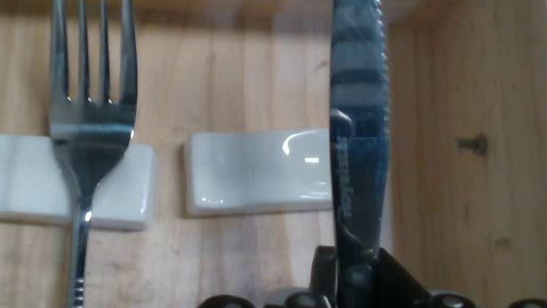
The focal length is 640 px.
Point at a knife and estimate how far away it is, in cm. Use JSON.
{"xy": [358, 115], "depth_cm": 16.4}
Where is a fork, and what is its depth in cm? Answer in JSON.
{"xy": [91, 133], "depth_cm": 24.4}
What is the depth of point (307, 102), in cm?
28.1
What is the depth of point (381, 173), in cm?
16.7
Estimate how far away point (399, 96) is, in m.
0.284
